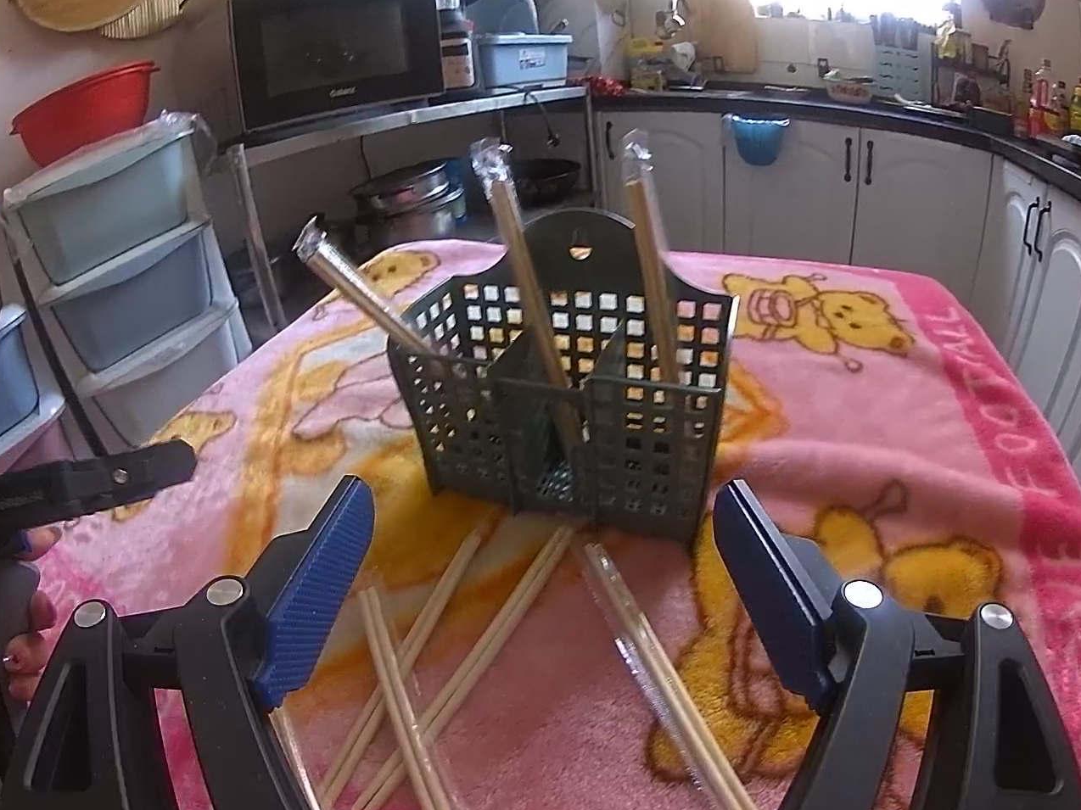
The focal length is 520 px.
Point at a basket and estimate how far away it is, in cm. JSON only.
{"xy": [479, 401], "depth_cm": 27.0}
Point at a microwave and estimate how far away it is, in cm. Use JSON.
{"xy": [282, 57], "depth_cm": 69.7}
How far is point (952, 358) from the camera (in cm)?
37.2
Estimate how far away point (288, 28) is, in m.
0.679
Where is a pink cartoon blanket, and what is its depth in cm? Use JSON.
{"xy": [876, 421], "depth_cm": 33.0}
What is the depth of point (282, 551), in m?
0.087
